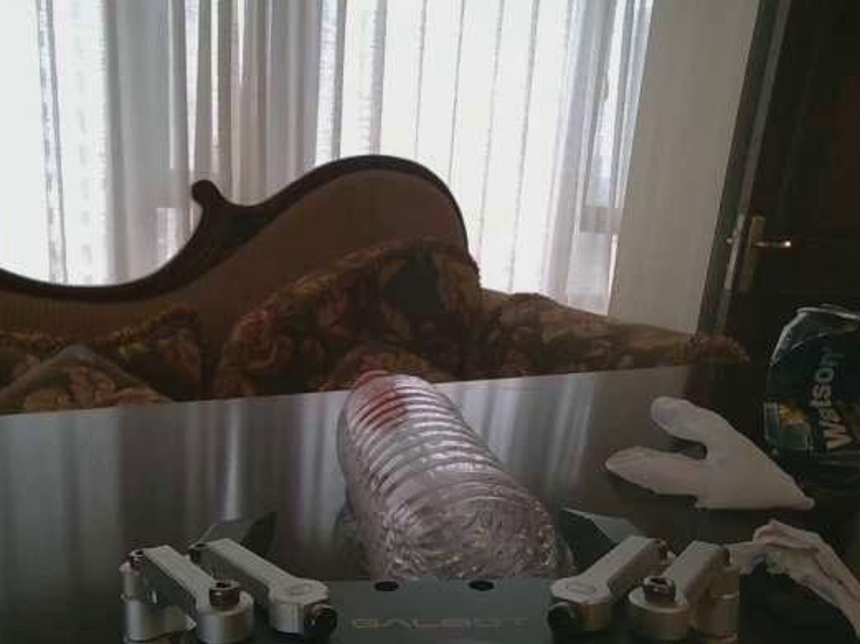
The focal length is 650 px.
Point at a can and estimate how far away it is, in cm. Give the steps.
Position in the image: (839, 370)
Opposite edges: (830, 462), (845, 309)
Apparent size = √((845 - 830)² + (462 - 309)²) = 154 px
Real size ≈ 9.5 cm
Distance = focal length × real size / apparent size = 650 × 9.5 / 154 = 40.1 cm
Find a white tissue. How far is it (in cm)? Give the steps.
Position in the image: (737, 478)
Opposite edges: (700, 506), (732, 428)
Apparent size = √((732 - 700)² + (506 - 428)²) = 84 px
Real size ≈ 4.7 cm
Distance = focal length × real size / apparent size = 650 × 4.7 / 84 = 36.4 cm
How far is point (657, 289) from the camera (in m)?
2.315
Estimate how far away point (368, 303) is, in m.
1.562
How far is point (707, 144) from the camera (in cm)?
210.0
